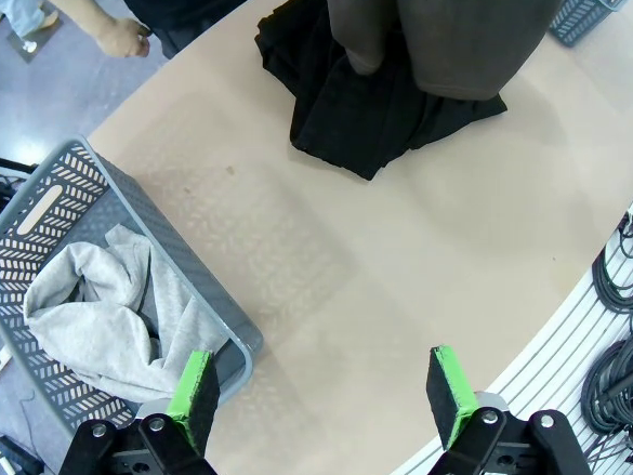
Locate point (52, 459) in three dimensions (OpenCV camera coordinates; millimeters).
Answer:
(-1170, 992, 1252)

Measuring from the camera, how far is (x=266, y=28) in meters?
0.389

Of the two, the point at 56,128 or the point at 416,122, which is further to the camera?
the point at 56,128

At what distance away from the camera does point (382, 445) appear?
1.382ft

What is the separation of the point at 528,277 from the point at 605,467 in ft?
1.708

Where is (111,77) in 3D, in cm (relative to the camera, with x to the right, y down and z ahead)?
(-88.2, -68.9, 143.2)

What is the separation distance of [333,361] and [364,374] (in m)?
0.039

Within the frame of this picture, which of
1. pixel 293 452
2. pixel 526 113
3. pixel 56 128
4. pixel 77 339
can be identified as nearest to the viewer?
pixel 77 339

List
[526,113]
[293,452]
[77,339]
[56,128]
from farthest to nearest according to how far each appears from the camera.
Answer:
[56,128] > [526,113] > [293,452] > [77,339]

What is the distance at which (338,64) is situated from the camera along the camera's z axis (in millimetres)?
372

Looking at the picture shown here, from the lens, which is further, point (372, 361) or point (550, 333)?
point (550, 333)

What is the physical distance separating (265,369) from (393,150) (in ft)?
0.949

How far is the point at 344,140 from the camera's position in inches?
15.90

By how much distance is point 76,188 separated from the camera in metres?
0.404

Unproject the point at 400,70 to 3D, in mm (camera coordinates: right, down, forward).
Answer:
(89, -175, 381)

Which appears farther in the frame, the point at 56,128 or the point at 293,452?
the point at 56,128

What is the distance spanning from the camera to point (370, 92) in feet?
1.267

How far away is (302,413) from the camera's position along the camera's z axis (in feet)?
1.406

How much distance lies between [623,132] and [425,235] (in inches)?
14.86

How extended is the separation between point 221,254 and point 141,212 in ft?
0.404

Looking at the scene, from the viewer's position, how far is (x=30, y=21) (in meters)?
1.323

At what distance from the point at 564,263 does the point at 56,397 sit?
623 mm

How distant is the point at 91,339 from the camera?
0.361 meters
